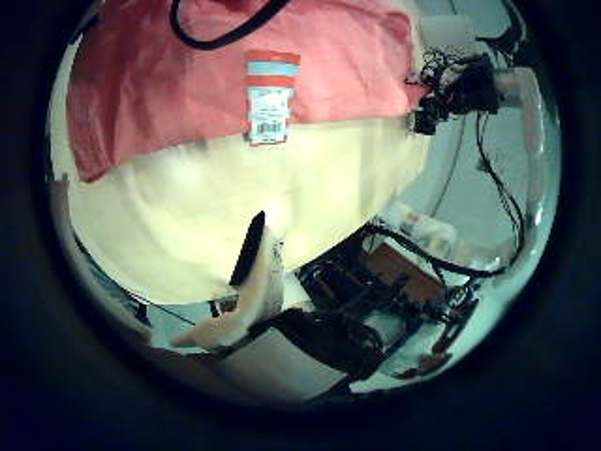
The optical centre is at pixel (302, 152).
I'd like the distance from the camera to the spot at pixel <327, 138>. Report lengths in cm. 20.5
What's the camera depth reading for the spot at pixel <201, 224>, in cm? 14.3
For the spot at pixel <196, 194> and the spot at pixel <378, 130>, which is farther from the camera? spot at pixel <378, 130>
Given the spot at pixel <273, 134> and the spot at pixel <252, 109>, return the one farther from the camera. spot at pixel <273, 134>
Say how far the spot at pixel <252, 109> is from the spot at pixel <201, 224>. Report lengths in cm. 15.6
Give me the direct distance from the spot at pixel <335, 49> to the spot at pixel <378, 130>. Report lengths in cm. 18.6
